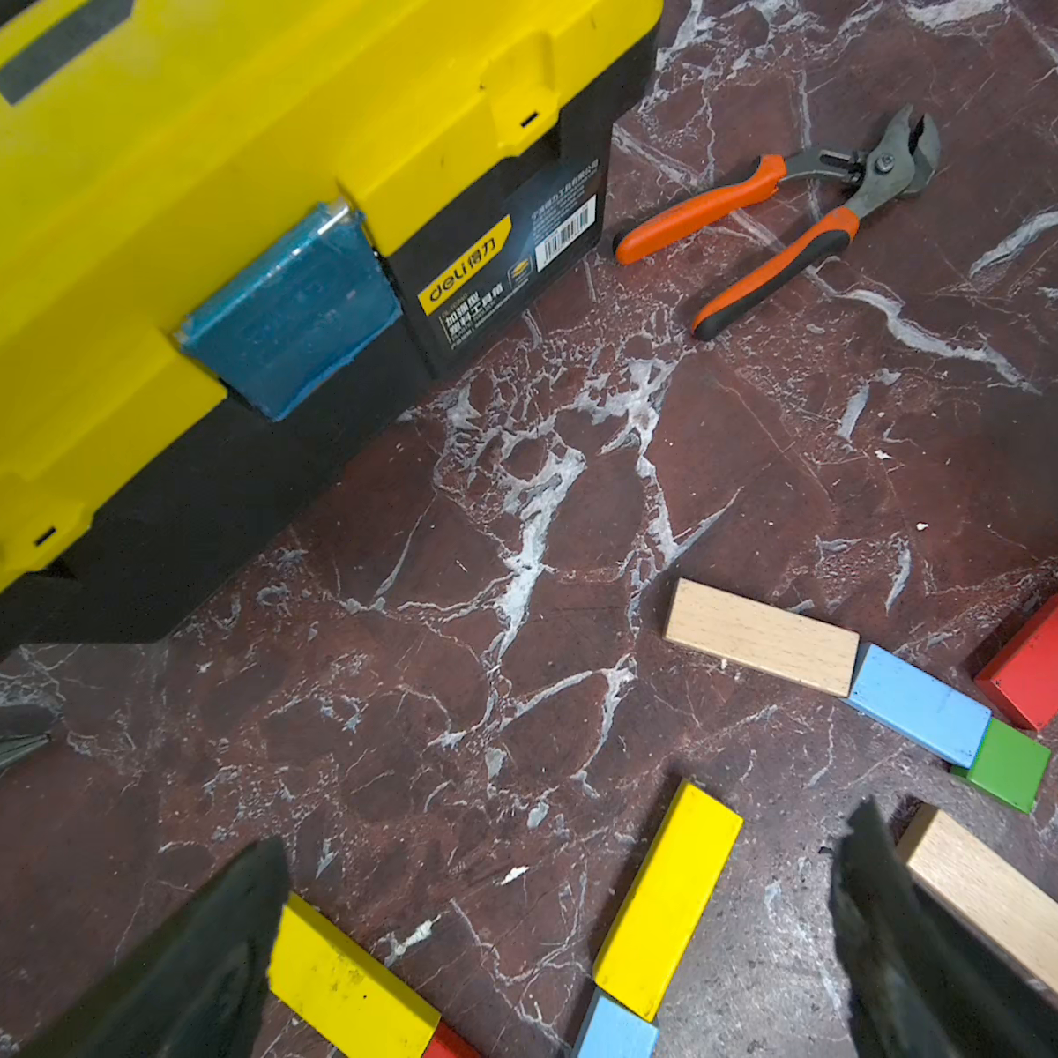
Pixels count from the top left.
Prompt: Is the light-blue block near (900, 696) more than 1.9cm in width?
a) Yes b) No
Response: a

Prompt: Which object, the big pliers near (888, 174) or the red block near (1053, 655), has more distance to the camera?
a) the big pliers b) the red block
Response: a

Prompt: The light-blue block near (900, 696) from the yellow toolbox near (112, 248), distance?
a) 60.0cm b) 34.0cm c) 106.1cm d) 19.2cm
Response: b

